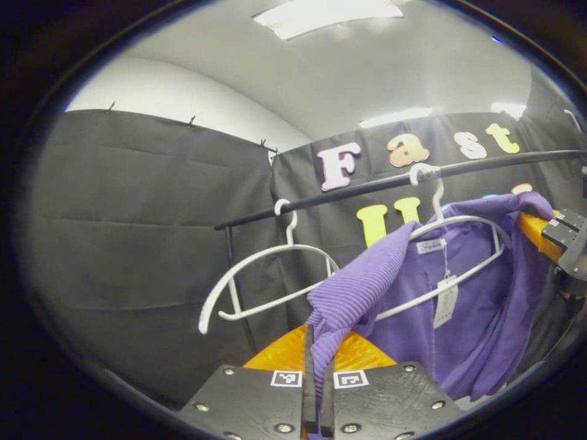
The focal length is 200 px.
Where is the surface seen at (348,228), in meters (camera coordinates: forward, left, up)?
(1.097, -0.320, -0.058)

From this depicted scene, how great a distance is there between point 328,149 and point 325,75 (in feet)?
4.029

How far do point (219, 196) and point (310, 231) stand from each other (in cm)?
63.1

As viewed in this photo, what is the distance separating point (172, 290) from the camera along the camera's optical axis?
74.8cm

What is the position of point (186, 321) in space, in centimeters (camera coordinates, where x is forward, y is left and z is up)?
(72.8, 53.9, -55.3)

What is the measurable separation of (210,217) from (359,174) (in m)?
0.968

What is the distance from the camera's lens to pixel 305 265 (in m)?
1.132

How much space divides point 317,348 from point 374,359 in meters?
0.033

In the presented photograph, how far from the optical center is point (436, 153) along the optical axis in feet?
2.987

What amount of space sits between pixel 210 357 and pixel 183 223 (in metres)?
0.814

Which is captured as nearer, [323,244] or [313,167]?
[323,244]

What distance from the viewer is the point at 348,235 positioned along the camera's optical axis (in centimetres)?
108.4

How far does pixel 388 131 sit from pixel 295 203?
1.214 meters

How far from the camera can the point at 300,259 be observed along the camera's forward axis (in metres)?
1.167

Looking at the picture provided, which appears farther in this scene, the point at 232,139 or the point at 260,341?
the point at 232,139

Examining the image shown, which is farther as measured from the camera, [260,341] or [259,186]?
[259,186]

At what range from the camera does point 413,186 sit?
946 mm

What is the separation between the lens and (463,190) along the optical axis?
0.750 m

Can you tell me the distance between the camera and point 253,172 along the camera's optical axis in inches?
57.47

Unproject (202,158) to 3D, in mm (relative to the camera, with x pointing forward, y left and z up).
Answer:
(1152, 616, 463)

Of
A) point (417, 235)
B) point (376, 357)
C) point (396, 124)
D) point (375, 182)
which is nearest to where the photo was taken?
point (376, 357)

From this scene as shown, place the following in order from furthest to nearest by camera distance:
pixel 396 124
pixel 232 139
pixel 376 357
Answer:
pixel 232 139, pixel 396 124, pixel 376 357

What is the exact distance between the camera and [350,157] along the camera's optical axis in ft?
4.060
